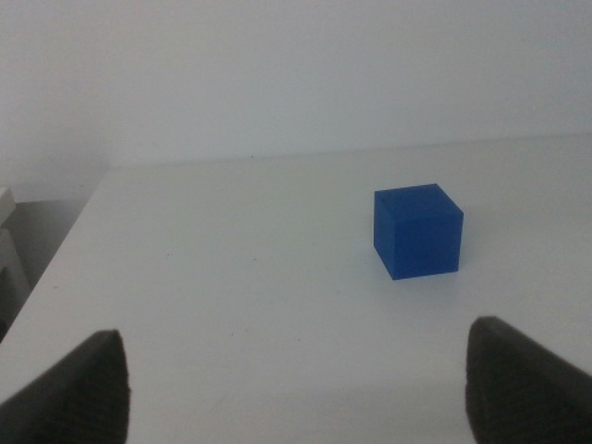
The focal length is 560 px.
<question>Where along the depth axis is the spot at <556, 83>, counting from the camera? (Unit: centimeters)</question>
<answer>about 61.1 centimeters</answer>
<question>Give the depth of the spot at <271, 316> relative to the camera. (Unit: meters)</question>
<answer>about 0.392 meters</answer>
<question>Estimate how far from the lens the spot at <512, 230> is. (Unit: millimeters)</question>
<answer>about 473 millimeters</answer>
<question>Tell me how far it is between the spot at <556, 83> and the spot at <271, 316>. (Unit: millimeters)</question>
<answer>about 428 millimeters</answer>
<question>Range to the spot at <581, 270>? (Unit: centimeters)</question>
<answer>about 41.6 centimeters</answer>
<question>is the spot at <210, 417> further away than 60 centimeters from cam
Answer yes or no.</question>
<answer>no</answer>
